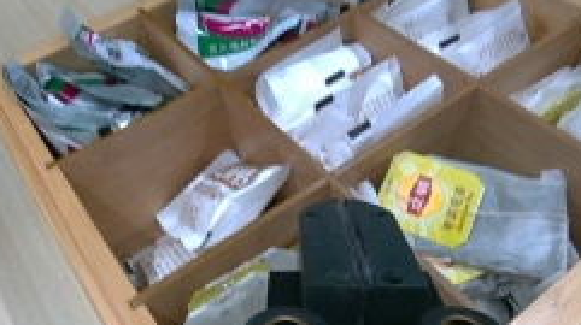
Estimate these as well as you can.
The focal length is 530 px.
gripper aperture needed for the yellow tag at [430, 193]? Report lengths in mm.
32
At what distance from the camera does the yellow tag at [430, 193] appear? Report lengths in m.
0.176
